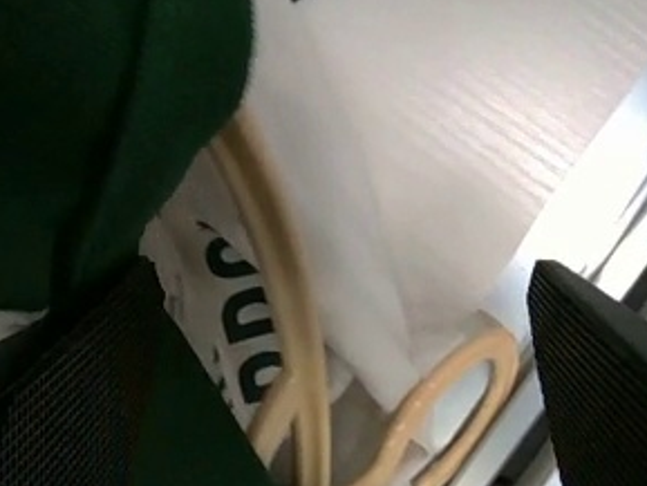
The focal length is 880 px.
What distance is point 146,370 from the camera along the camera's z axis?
0.466 feet

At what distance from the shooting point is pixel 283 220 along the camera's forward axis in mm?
166

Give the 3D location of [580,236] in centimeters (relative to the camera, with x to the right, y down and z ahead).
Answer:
(7.7, -0.2, 25.7)

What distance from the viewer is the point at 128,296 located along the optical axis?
13.0cm

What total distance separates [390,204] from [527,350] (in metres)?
0.060

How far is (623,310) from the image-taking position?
0.389 ft

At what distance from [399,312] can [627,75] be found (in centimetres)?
9.7

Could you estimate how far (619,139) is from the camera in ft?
0.833

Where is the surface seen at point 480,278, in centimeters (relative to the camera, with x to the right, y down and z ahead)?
(4.7, 1.0, 26.1)

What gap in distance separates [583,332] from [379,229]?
0.467 feet

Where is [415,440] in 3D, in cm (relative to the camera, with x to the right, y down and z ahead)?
(2.6, 5.5, 24.9)

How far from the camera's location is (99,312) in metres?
0.119

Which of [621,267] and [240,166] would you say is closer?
[240,166]

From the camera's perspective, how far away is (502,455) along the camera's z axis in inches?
10.57

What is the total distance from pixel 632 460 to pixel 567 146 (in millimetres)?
170

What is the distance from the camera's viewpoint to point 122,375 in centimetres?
12.8

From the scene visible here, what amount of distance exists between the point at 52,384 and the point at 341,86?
180 mm

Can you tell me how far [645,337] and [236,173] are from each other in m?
0.079

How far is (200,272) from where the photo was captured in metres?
0.234
